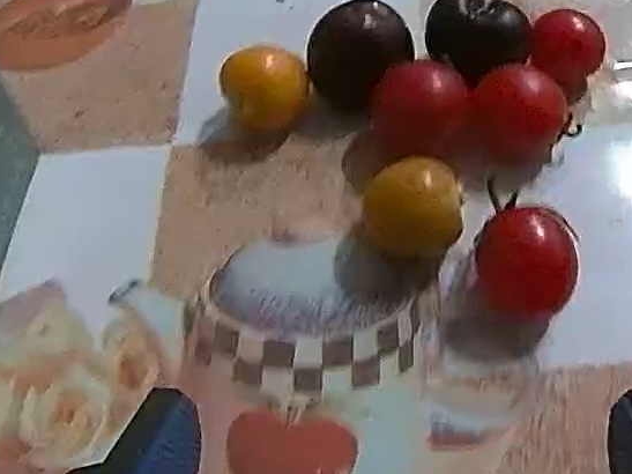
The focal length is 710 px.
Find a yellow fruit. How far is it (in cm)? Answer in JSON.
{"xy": [411, 201], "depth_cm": 14.7}
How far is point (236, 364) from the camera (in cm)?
14.7
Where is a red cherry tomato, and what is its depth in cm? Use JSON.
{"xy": [527, 243], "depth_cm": 14.1}
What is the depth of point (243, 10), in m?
0.203
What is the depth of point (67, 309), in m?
0.153
